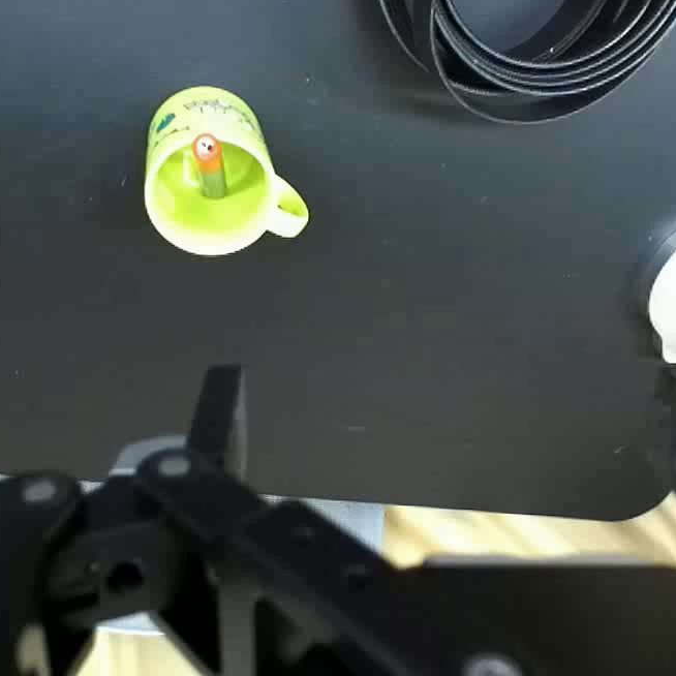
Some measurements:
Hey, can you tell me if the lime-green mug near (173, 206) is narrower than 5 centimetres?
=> no
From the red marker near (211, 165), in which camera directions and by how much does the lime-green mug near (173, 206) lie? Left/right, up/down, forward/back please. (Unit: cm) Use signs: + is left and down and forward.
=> (3.6, 1.7, 6.5)
